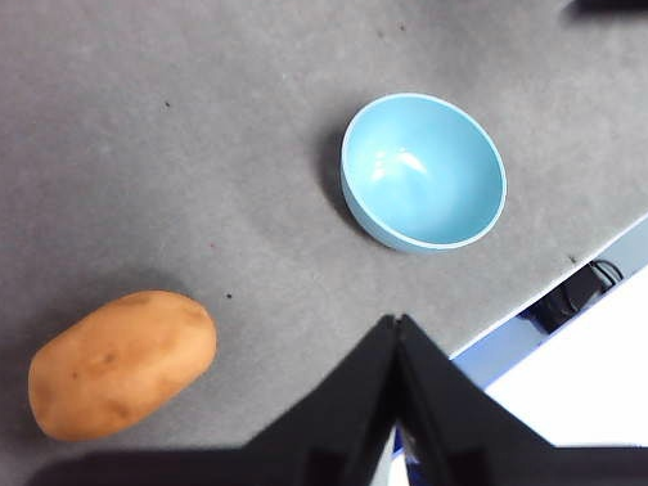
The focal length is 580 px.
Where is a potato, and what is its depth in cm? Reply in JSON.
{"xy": [122, 363], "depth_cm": 29.4}
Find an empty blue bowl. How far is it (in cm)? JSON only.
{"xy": [423, 171], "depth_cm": 45.8}
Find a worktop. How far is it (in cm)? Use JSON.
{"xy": [169, 139], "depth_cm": 40.3}
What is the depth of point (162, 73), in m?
0.421
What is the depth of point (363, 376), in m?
0.100
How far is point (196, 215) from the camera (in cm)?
39.0
